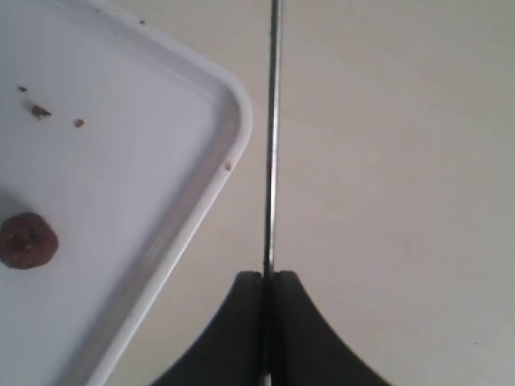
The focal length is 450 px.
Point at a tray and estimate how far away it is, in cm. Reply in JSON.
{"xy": [126, 184], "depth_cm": 21.4}
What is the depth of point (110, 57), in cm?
22.5
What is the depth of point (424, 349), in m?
0.214
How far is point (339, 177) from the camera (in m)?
0.226
